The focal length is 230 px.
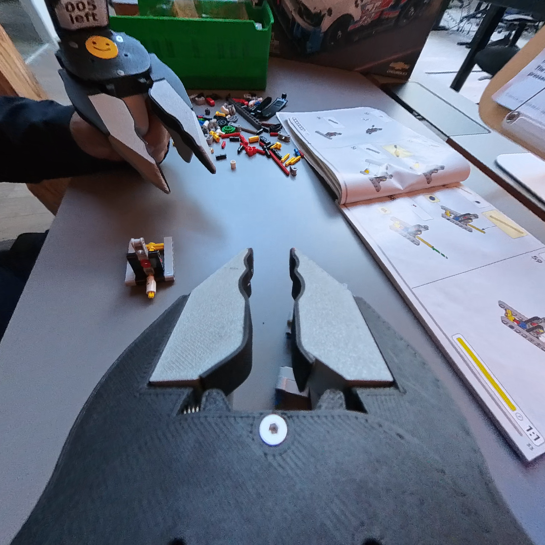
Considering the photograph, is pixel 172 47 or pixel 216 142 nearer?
pixel 216 142

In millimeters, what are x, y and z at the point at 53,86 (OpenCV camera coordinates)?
(-2147, -1824, 2238)

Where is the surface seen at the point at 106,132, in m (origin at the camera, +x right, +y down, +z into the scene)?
(-0.143, -0.121, 0.197)

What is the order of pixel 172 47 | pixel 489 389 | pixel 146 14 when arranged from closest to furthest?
pixel 489 389 → pixel 172 47 → pixel 146 14

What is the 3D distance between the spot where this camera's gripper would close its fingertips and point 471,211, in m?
0.29

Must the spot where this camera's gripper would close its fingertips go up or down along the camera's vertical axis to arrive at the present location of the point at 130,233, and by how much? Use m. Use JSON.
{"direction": "up", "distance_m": 0.029}

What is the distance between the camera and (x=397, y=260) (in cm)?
23.8

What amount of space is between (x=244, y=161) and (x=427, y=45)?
5.14 metres

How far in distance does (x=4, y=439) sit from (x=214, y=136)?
1.302 ft

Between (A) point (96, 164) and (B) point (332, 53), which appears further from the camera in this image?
(B) point (332, 53)

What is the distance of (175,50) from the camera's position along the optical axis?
42.4 cm

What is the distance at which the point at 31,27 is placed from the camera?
302.9cm

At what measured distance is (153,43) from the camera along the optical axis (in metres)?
0.41

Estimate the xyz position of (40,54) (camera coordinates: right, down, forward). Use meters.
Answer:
(-2.793, -2.622, 2.752)

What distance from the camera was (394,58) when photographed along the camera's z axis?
54.3 cm

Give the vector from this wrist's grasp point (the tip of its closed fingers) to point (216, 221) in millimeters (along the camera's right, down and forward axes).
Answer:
(-65, -46, 115)

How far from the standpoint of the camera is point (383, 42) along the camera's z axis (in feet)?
1.75

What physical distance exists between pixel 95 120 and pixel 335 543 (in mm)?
286

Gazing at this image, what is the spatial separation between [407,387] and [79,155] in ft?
1.29

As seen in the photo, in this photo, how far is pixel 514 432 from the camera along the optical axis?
15.5 cm

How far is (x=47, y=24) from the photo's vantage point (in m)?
3.00

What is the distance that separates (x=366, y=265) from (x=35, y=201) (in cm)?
179.0

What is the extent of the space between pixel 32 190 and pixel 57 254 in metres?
0.99

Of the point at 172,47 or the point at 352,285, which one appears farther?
the point at 172,47

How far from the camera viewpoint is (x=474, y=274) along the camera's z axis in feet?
0.76

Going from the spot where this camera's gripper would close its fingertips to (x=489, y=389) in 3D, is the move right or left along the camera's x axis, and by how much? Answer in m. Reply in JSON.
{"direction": "right", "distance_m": 0.163}

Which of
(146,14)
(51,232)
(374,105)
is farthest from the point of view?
(146,14)
